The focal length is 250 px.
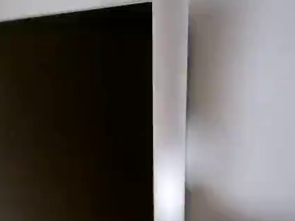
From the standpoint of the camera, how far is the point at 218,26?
77 mm

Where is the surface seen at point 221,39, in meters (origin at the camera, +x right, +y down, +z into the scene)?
(0.021, -0.020, 0.077)

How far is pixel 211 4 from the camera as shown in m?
0.08

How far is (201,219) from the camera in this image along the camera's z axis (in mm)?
92

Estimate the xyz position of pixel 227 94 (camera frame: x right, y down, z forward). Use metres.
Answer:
(0.024, -0.005, 0.079)

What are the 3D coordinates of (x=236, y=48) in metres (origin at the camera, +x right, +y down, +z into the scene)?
(0.025, -0.017, 0.075)

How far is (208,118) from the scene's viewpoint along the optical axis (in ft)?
0.27

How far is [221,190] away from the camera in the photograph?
86 millimetres

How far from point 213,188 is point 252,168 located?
1.6 cm

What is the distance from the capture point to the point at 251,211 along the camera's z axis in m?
0.08

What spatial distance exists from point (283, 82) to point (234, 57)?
0.57 inches

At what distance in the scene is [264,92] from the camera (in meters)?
0.07

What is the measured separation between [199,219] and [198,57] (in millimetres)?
60

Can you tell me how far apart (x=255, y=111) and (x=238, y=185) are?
0.03m

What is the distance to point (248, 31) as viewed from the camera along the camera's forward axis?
2.87 inches

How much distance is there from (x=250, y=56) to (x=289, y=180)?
0.04 metres

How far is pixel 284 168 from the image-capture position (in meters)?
0.07

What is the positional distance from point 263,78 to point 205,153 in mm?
29
